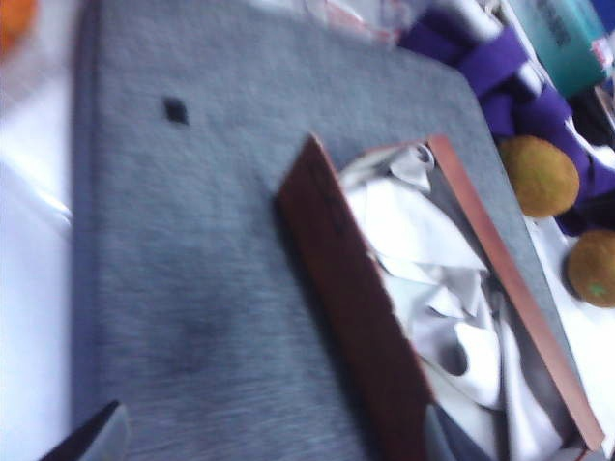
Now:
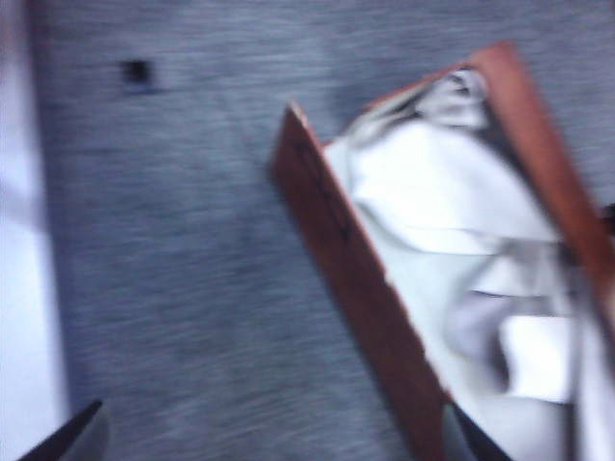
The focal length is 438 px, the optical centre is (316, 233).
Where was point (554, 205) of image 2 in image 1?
[479, 243]
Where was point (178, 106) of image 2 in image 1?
[203, 137]
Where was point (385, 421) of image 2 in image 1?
[352, 419]
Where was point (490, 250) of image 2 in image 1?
[435, 282]
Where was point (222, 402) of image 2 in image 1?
[217, 382]
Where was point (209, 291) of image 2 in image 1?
[214, 282]
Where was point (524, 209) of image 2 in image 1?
[458, 247]
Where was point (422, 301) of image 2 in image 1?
hidden
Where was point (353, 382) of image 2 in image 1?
[327, 380]
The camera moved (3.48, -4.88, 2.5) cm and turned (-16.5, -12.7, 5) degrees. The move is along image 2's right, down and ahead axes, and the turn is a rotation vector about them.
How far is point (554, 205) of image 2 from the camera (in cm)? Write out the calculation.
Match in image 1: (479, 243)
Lens distortion: small
Without the rotation = (479, 243) rotated by (16.5, 12.7, -5) degrees = (607, 85)
Shift in y = 85 - 205 = -120 px
Pixels from centre = 85 - 233 = -148 px
Depth = (focal length × move down - pixels from centre × move ahead) / shift = (438 × (-4.88) - (-148) × 2.5) / (-120) = (-2137.44 - (-370)) / (-120) = -1767.44 / (-120) = 14.7 cm
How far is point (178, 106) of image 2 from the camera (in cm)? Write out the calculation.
Match in image 1: (203, 137)
Lens distortion: small
Without the rotation = (203, 137) rotated by (16.5, 12.7, -5) degrees = (282, 5)
Shift in x = 282 - 178 = 104 px
Pixels from centre = 282 - 316 = -34 px
Depth = (focal length × move right - pixels from centre × move ahead) / shift = (438 × 3.48 - (-34) × 2.5) / 104 = (1524.24 - (-85)) / 104 = 1609.24 / 104 = 15.5 cm
